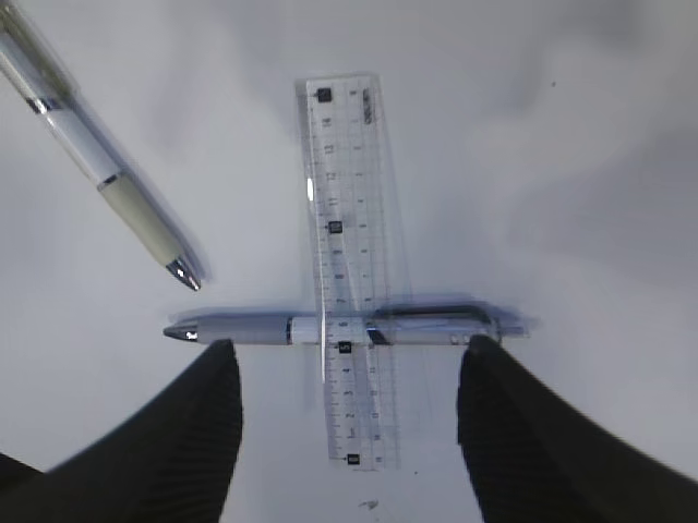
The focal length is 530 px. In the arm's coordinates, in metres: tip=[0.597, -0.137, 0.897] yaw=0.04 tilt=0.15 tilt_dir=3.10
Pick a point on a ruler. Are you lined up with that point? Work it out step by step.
Ruler: pixel (340, 108)
Spot straight below the gripper: (377, 209)
Offset right in the picture: about -0.016 m
Offset up in the picture: about 0.038 m
Picture right, in the arm's axes = (cos(yaw), sin(yaw)) = (cos(0.04), sin(0.04)) = (0.999, 0.040)
Picture up, in the arm's axes = (-sin(yaw), cos(yaw)) = (-0.040, 0.999)
Move = offset right * picture right + offset up * picture up = -0.016 * (0.999, 0.040) + 0.038 * (-0.040, 0.999) = (-0.018, 0.037) m
Goal = tip + move = (0.597, -0.137) + (-0.018, 0.037) = (0.579, -0.100) m
Distance to move = sqrt((-0.018)^2 + 0.037^2) = 0.041 m
Lined up (within 0.02 m)? 0.041 >= 0.02, so no
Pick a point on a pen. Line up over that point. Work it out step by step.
Pen: pixel (27, 65)
Spot straight below the gripper: (377, 209)
Offset right in the picture: about -0.132 m
Offset up in the picture: about 0.049 m
Picture right, in the arm's axes = (cos(yaw), sin(yaw)) = (cos(0.04), sin(0.04)) = (0.999, 0.040)
Picture up, in the arm's axes = (-sin(yaw), cos(yaw)) = (-0.040, 0.999)
Move = offset right * picture right + offset up * picture up = -0.132 * (0.999, 0.040) + 0.049 * (-0.040, 0.999) = (-0.134, 0.044) m
Goal = tip + move = (0.597, -0.137) + (-0.134, 0.044) = (0.463, -0.093) m
Distance to move = sqrt((-0.134)^2 + 0.044^2) = 0.141 m
Already lined up (within 0.02 m)? 0.141 >= 0.02, so no
